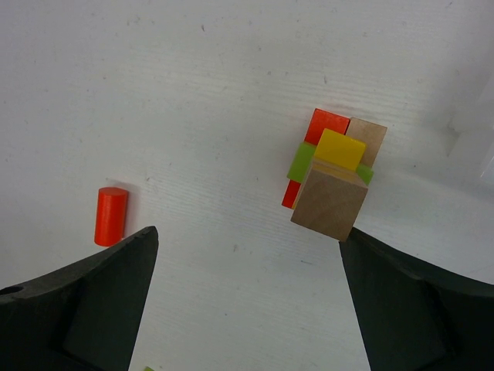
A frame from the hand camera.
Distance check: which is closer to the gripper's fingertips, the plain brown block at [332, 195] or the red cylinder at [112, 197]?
The plain brown block
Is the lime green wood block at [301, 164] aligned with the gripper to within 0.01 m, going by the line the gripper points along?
No
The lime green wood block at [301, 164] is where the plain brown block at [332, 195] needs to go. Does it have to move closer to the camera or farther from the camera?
Farther
